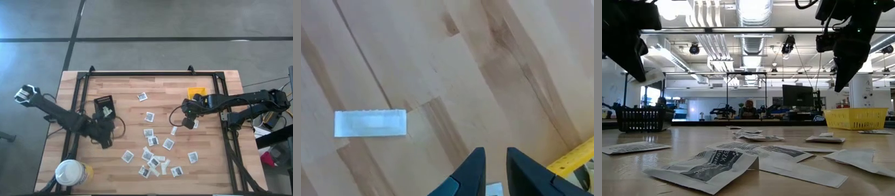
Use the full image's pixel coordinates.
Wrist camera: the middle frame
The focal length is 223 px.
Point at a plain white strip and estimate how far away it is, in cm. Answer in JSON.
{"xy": [371, 123], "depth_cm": 19.4}
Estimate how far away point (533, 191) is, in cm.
7.1
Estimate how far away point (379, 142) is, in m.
0.194
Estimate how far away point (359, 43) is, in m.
0.194
